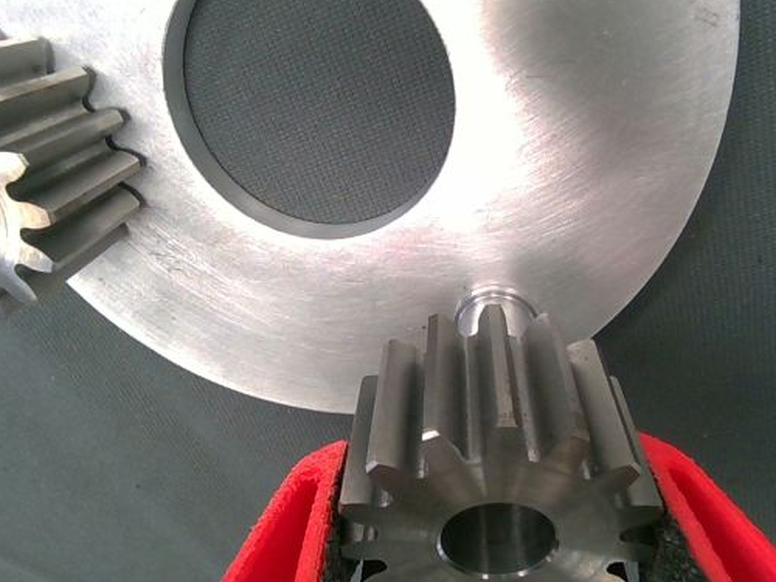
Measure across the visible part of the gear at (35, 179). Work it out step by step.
Real size ≈ 4.2 cm
Edges: (35, 39), (35, 301)
Size in the image = 301 - 39 = 262 px
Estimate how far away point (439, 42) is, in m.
0.097
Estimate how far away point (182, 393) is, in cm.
14.4
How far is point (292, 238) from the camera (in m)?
0.112
